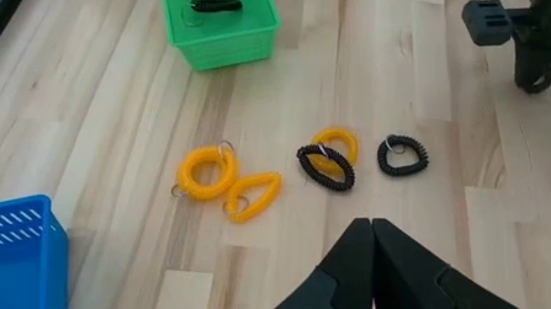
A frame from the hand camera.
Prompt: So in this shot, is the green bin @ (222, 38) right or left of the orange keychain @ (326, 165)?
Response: left

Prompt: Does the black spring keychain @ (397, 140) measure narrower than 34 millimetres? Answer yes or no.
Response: no

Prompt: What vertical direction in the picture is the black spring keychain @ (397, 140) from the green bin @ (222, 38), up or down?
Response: down

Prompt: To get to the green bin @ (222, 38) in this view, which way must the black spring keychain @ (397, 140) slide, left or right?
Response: left

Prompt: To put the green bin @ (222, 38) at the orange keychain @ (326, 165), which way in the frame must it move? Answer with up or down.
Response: down

